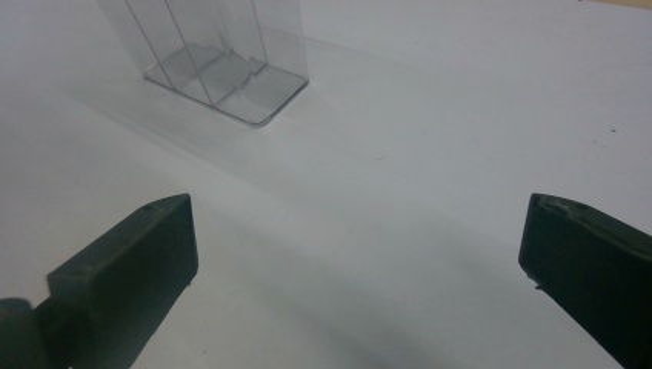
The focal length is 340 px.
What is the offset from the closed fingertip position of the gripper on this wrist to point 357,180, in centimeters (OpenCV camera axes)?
(0.9, -0.8, 7.4)

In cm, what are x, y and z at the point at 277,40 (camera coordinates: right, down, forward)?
(-2.9, -8.7, 20.3)

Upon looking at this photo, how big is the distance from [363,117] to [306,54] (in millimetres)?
90

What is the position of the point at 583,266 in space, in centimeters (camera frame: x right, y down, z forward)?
(5.2, 1.7, 6.7)

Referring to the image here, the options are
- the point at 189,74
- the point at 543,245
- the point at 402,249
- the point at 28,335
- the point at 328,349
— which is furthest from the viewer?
the point at 189,74

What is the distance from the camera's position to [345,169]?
7.56 inches

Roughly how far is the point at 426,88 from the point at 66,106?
0.888 ft

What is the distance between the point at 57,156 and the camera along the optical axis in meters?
0.221

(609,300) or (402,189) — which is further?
(402,189)

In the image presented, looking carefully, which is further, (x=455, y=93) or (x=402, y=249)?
(x=455, y=93)

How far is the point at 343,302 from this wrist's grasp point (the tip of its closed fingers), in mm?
56

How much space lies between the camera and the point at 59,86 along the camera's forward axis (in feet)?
0.900

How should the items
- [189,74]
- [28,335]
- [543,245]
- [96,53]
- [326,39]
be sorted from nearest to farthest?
[28,335] < [543,245] < [189,74] < [326,39] < [96,53]

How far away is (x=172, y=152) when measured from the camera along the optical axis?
0.213m

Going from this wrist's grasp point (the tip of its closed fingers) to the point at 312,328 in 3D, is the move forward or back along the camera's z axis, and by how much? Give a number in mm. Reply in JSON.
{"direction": "forward", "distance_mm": 27}

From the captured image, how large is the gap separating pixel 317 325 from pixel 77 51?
1.115ft

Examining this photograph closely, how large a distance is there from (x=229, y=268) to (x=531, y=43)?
0.266 meters

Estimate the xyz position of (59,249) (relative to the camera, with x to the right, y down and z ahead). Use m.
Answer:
(-0.140, 0.035, 0.175)

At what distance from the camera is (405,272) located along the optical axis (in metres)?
0.151

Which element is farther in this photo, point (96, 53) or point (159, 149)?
point (96, 53)

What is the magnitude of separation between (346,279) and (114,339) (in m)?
0.104

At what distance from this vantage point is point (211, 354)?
0.137 m

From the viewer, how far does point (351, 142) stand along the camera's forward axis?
8.07 inches

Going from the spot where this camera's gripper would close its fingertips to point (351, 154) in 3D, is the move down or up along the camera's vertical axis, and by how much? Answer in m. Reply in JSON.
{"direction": "up", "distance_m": 0.024}

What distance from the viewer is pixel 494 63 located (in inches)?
9.48

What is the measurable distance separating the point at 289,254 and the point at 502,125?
5.85 inches

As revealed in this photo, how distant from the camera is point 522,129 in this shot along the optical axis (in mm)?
199
